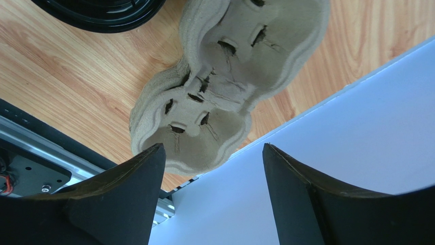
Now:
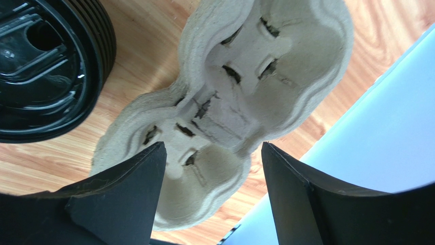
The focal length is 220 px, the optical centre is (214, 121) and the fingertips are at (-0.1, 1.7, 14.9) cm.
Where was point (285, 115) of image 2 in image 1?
[276, 77]
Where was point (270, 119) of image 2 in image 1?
[263, 81]
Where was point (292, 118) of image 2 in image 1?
[282, 79]
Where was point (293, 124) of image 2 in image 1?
[283, 84]
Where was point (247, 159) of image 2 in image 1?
[248, 117]
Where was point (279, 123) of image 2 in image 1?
[271, 84]
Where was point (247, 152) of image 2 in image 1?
[247, 112]
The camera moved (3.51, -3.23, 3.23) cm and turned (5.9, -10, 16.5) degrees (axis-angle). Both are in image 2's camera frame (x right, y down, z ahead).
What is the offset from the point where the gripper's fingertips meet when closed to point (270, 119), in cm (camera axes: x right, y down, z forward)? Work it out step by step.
Match in image 1: (263, 81)
Lens distortion: small
Without the rotation = (263, 81) rotated by (-5.9, 10, -16.5) degrees = (293, 84)
Parallax in y = 84 - 119 = -35 px
Pixels from centre = 84 - 121 = -37 px
Depth = (focal length * move down - pixels from centre * move ahead) / parallax = (220 * (-3.23) - (-37) * 3.23) / (-35) = (-710.6 - (-119.51)) / (-35) = -591.09 / (-35) = 16.9 cm
Right of the camera = (x - centre x) * depth / focal length = (270 - 214) * 16.9 / 220 = 4.3 cm
Down from the camera = (y - centre y) * depth / focal length = (119 - 121) * 16.9 / 220 = -0.2 cm
From the fingertips = (right, down, depth) - fingertips = (4.3, -0.2, 16.9) - (-0.1, 1.7, 14.9) = (4.4, -1.9, 2.0) cm
Between the fingers? no
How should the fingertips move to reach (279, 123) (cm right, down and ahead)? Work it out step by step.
Match in image 1: (271, 84)
Lens distortion: small
Without the rotation = (271, 84) rotated by (-5.9, 10, -16.5) degrees = (302, 84)
Parallax in y = 84 - 123 = -39 px
Pixels from centre = 84 - 121 = -37 px
Depth = (focal length * move down - pixels from centre * move ahead) / parallax = (220 * (-3.23) - (-37) * 3.23) / (-39) = (-710.6 - (-119.51)) / (-39) = -591.09 / (-39) = 15.2 cm
Right of the camera = (x - centre x) * depth / focal length = (279 - 214) * 15.2 / 220 = 4.5 cm
Down from the camera = (y - centre y) * depth / focal length = (123 - 121) * 15.2 / 220 = 0.1 cm
From the fingertips = (right, down, depth) - fingertips = (4.5, 0.1, 15.2) - (-0.1, 1.7, 14.9) = (4.6, -1.6, 0.3) cm
Between the fingers? maybe
